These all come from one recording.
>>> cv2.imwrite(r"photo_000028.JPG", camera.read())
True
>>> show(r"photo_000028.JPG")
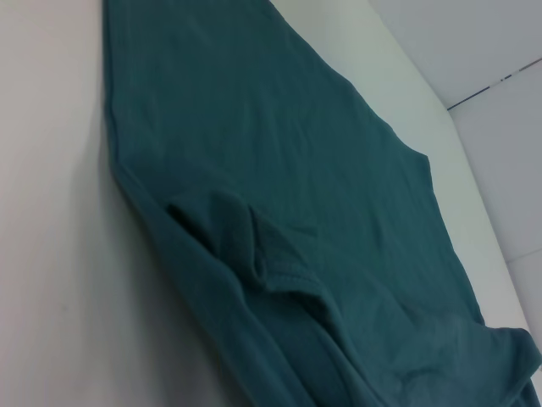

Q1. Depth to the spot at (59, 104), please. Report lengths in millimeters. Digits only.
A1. 222

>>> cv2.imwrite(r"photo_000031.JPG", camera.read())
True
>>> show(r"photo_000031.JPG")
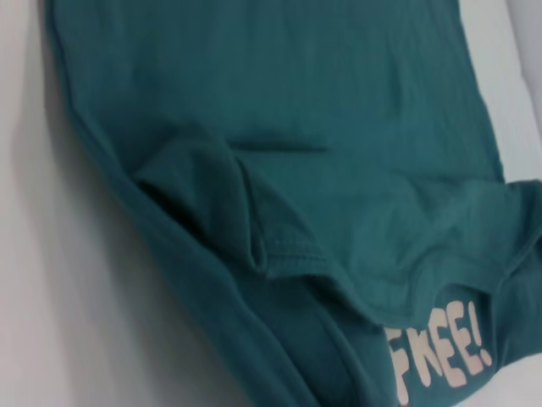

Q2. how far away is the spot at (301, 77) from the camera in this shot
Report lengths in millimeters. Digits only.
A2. 313

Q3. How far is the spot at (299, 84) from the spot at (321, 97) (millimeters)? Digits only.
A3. 22

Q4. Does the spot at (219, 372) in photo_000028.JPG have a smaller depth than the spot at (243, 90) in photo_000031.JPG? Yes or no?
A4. yes

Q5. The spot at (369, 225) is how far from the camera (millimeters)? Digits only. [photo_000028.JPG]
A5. 451

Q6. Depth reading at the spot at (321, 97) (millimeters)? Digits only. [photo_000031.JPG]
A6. 325

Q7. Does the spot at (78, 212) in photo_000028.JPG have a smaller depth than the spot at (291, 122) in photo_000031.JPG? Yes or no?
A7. yes

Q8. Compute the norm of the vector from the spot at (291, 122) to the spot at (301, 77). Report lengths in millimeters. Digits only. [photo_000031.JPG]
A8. 36

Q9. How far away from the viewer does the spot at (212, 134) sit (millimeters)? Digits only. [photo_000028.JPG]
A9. 307

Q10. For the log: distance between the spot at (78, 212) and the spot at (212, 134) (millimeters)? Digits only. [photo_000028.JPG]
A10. 120

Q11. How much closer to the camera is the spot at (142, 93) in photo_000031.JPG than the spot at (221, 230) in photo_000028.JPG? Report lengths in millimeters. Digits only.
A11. 35

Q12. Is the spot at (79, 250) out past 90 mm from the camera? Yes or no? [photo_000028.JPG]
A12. yes

